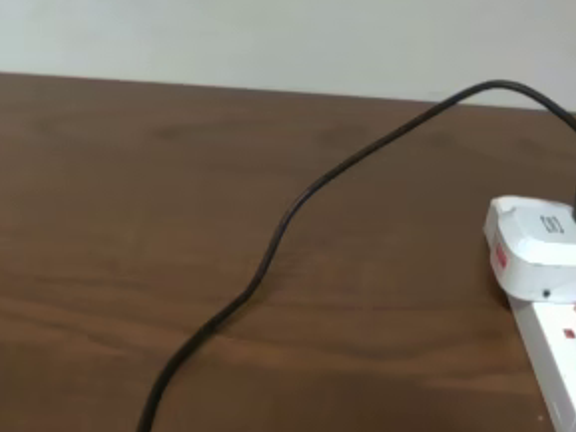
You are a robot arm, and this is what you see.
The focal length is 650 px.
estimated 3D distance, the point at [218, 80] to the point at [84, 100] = 126mm
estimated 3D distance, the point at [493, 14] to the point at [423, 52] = 68mm
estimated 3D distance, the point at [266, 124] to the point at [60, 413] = 321mm
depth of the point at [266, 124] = 558mm
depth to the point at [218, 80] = 619mm
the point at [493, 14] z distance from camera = 567mm
